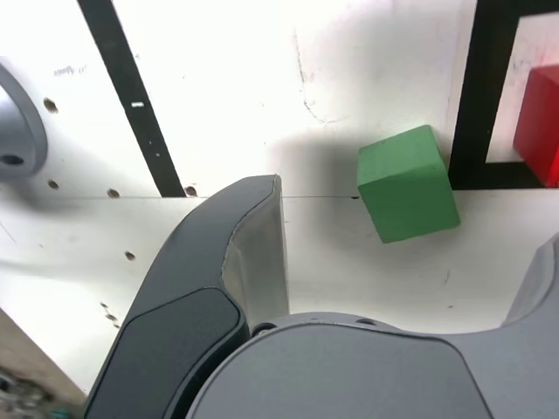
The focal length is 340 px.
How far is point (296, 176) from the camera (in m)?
0.215
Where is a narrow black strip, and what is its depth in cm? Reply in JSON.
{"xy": [144, 122], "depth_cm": 21.2}
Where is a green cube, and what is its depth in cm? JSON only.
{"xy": [403, 179], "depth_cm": 15.6}
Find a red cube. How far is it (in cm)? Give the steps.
Pixel: (536, 137)
Opposite edges: (536, 68), (536, 175)
Size in the image = 175 − 68 = 107 px
Physical size ≈ 4.8 cm
Depth = focal length × physical size / size in the image = 340 × 4.8 / 107 = 15.3 cm
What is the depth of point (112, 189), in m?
0.252
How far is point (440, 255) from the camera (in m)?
0.231
